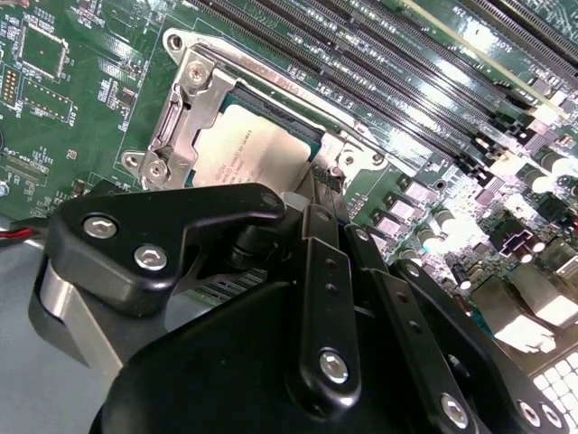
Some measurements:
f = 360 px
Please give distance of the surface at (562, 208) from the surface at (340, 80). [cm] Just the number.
11.1

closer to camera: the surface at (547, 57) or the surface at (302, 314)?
surface at (302, 314)

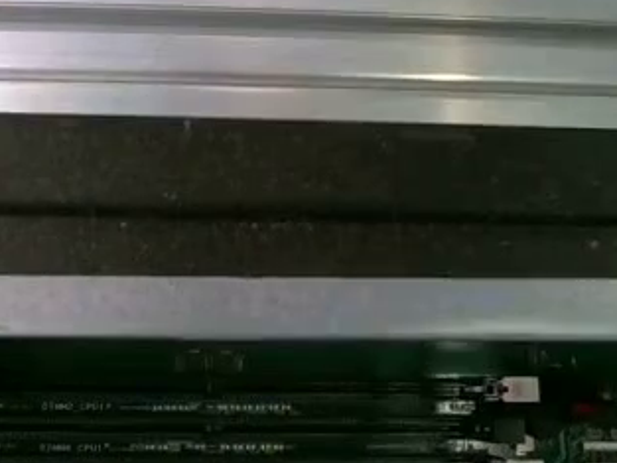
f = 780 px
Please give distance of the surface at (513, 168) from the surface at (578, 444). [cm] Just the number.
17.5

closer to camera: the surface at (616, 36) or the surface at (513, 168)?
surface at (513, 168)

